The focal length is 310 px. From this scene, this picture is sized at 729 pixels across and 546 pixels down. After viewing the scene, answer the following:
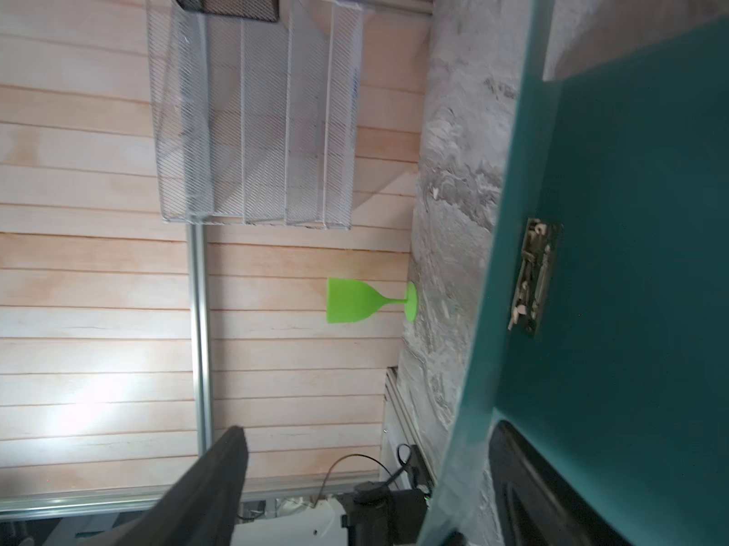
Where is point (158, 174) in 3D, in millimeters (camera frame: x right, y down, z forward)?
(-304, -137, 445)

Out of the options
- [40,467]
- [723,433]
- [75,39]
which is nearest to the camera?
[723,433]

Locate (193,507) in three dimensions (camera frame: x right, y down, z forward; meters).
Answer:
(-0.037, 0.048, 0.067)

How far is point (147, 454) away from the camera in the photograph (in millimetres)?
718

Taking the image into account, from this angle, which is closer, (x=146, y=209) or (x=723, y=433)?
(x=723, y=433)

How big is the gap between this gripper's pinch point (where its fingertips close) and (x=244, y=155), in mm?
480

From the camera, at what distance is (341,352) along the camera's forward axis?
742mm

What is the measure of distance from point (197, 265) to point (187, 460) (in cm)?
46.4

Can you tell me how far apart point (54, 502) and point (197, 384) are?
0.422 m

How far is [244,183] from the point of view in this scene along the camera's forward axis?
1.604ft

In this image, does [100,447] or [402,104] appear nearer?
[402,104]

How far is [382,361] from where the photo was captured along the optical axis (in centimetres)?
76.6

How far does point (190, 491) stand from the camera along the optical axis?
2.73 inches

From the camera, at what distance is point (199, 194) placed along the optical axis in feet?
1.841

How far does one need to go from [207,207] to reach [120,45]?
0.296m

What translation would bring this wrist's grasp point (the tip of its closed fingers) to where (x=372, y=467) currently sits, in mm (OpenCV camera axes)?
(21, 443, 742)

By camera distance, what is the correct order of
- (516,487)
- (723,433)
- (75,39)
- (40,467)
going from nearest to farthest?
(516,487) → (723,433) → (75,39) → (40,467)

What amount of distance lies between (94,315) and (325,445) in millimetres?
590

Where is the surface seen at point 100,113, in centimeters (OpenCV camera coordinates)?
(-48.0, -27.2, 54.5)

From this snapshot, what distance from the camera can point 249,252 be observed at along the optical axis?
65.2 centimetres

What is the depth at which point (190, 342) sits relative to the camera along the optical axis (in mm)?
676

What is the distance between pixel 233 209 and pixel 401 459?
559mm

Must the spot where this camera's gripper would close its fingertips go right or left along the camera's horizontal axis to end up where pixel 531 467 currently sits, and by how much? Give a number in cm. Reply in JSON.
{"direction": "right", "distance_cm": 4.2}

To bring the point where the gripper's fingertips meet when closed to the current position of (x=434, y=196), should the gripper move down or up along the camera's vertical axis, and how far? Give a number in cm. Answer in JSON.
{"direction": "up", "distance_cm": 16.9}

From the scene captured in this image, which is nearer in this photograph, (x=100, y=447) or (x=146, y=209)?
(x=146, y=209)

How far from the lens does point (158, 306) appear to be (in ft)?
2.120

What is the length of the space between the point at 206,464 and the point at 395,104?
0.670m
